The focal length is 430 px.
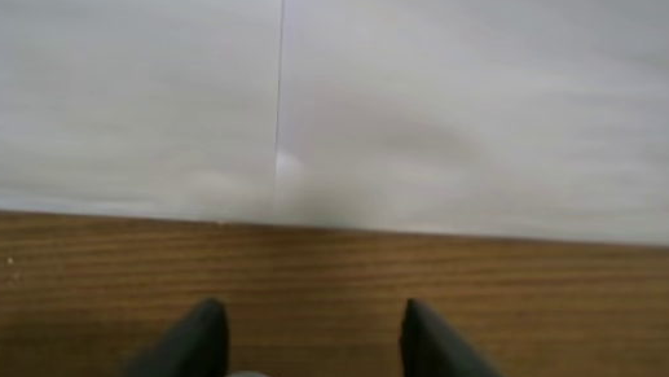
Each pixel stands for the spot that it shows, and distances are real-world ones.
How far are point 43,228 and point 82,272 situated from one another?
0.05m

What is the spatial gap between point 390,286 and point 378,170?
0.07 meters

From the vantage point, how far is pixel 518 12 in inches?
7.65

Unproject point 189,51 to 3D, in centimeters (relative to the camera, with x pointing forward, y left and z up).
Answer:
(19.6, 6.8, 6.4)

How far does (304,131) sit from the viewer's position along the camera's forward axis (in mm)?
231

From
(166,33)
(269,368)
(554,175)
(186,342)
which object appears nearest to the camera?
(186,342)

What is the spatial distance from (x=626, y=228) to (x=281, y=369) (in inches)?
10.06

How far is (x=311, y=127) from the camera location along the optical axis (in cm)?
23.0

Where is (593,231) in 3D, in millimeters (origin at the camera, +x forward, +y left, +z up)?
(303, -180, -30)

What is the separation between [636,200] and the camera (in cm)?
28.4

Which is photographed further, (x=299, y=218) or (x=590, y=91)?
(x=299, y=218)

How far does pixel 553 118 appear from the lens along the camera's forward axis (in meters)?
0.24

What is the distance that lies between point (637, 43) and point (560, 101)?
40 mm

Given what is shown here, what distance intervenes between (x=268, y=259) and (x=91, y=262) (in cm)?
10.4

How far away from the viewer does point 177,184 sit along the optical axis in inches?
9.96

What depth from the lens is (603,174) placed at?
267 mm

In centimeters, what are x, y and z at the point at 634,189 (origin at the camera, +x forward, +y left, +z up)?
(27.7, -19.0, -0.1)

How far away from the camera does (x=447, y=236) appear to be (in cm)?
29.3

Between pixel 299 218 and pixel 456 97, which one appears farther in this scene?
pixel 299 218

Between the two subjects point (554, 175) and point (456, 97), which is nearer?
point (456, 97)

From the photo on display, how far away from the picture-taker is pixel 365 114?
22.6 centimetres

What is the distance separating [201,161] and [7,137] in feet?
0.35

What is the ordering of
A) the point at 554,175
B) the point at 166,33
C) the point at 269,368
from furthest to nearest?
the point at 554,175 > the point at 269,368 > the point at 166,33
